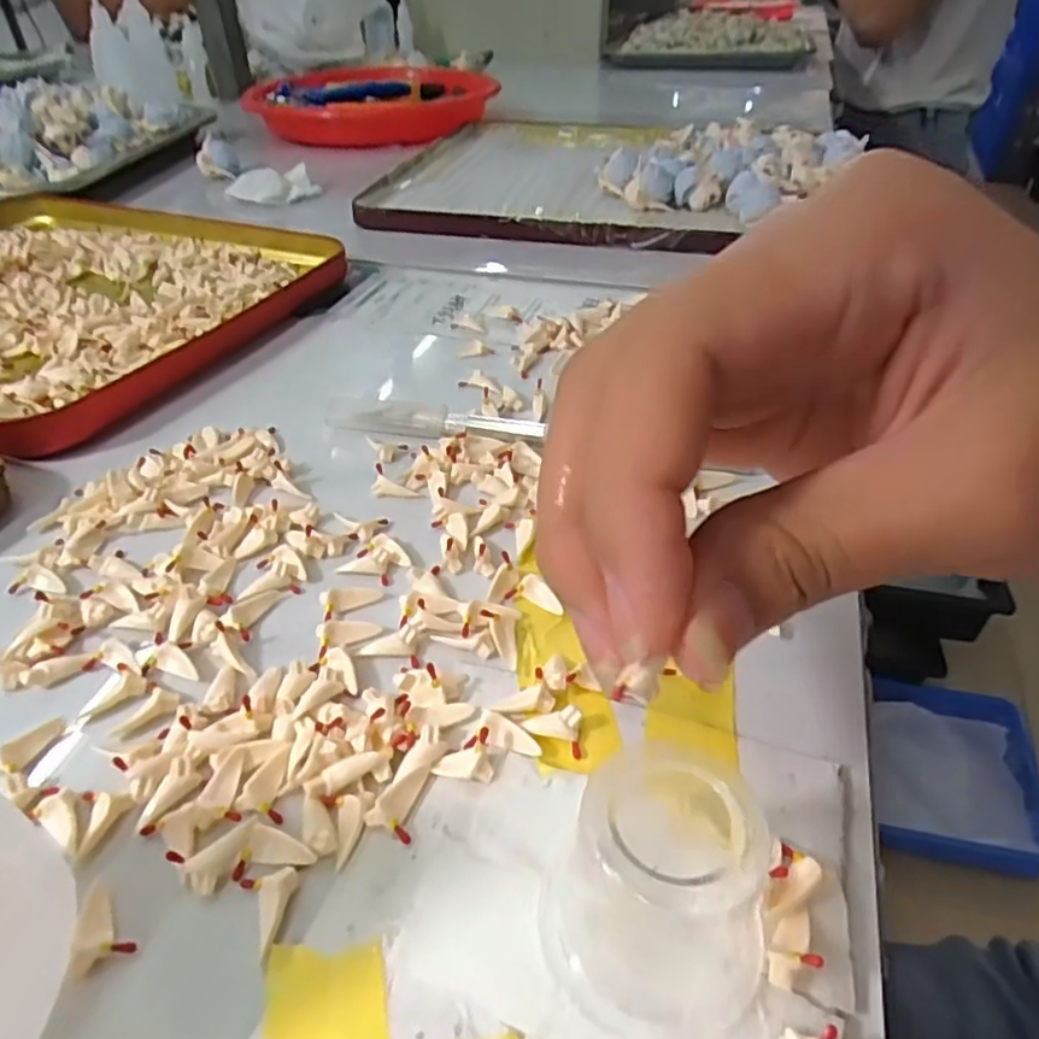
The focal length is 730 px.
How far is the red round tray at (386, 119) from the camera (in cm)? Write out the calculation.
Opposite edges: (240, 105), (486, 105)
Actual span ~ 22.3 cm
Span in the image = 486 - 240 = 246 px
Distance from the camera = focal length * actual span / span in the image = 730 * 22.3 / 246 = 66.2 cm
